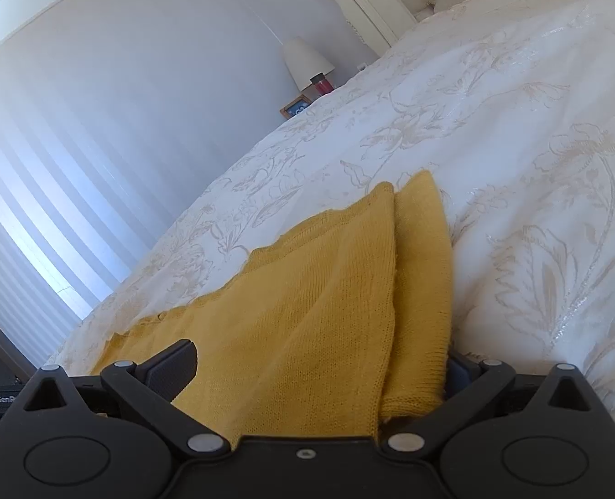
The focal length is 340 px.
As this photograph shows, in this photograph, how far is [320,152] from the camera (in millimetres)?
399

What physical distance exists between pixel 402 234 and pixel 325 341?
0.226 feet

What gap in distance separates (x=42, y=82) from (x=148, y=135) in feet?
2.128

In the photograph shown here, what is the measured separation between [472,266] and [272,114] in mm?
1663

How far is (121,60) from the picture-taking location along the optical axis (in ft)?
4.125

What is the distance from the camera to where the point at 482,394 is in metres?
0.068

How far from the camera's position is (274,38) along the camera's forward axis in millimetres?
1597

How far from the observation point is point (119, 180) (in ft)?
4.315

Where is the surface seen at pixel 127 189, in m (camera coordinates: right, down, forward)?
(-0.788, -0.272, 1.338)

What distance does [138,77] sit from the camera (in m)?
1.309

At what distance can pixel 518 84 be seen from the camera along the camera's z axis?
21.1 centimetres

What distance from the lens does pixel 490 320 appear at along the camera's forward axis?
0.106 meters

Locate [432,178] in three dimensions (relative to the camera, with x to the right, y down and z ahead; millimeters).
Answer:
(74, -42, 190)

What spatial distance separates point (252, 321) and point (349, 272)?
0.234 feet

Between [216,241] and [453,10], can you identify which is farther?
[453,10]

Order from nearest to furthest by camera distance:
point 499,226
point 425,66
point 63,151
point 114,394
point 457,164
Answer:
1. point 114,394
2. point 499,226
3. point 457,164
4. point 425,66
5. point 63,151

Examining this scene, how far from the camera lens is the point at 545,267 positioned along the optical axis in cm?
10.2

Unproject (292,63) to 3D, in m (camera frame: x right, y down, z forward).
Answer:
(-0.071, -0.898, 1.464)

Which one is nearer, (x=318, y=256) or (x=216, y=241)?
(x=318, y=256)

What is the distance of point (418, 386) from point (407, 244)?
0.078 meters

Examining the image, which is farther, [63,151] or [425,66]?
[63,151]

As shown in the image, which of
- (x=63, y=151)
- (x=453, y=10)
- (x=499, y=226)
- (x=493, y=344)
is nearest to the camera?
(x=493, y=344)

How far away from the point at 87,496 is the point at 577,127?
243 mm
